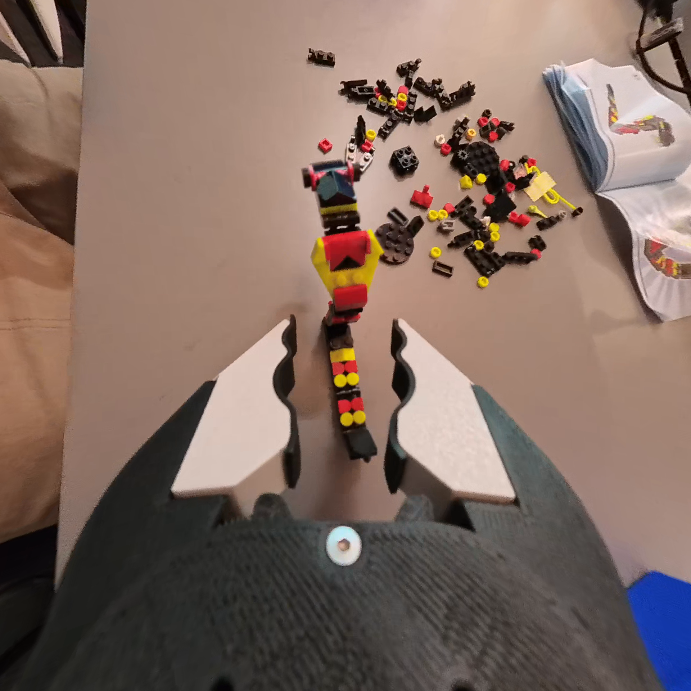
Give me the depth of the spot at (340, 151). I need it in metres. Looks like 0.227 m.
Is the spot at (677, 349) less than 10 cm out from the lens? no
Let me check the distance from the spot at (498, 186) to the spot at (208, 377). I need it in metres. Roughly 0.270 m in a straight line.
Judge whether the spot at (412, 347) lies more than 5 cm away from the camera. yes
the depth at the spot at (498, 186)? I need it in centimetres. Around 24.3 cm.
